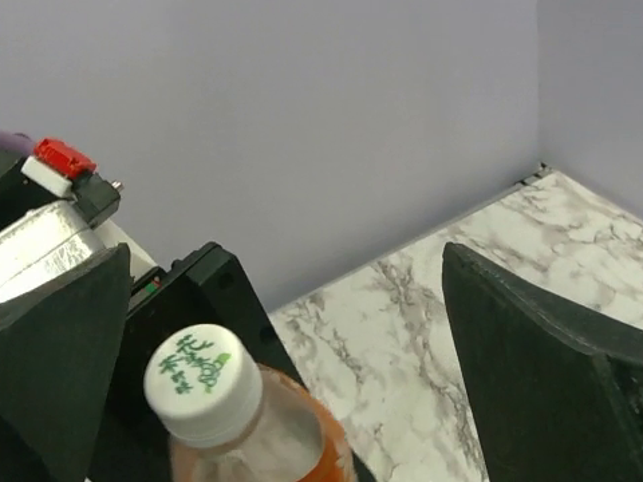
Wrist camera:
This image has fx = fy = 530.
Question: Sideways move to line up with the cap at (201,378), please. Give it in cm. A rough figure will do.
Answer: left 2

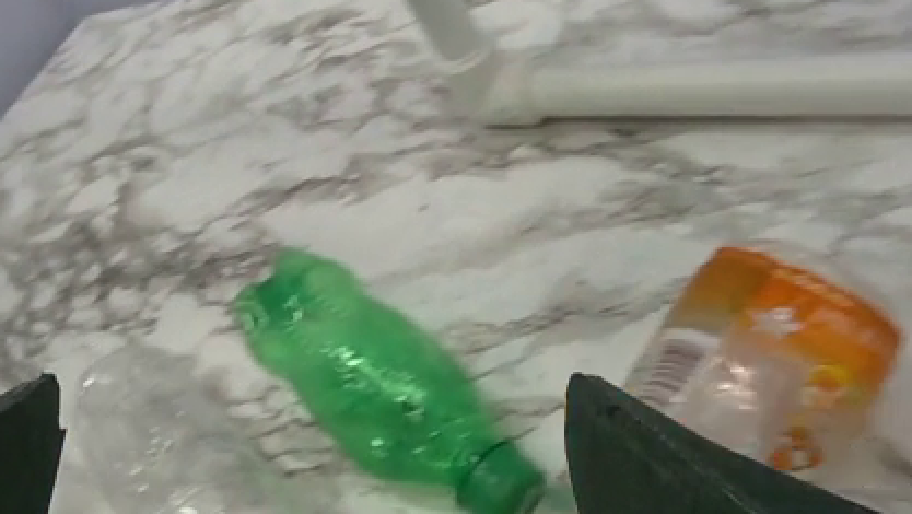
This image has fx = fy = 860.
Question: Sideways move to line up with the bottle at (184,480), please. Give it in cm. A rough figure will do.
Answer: left 7

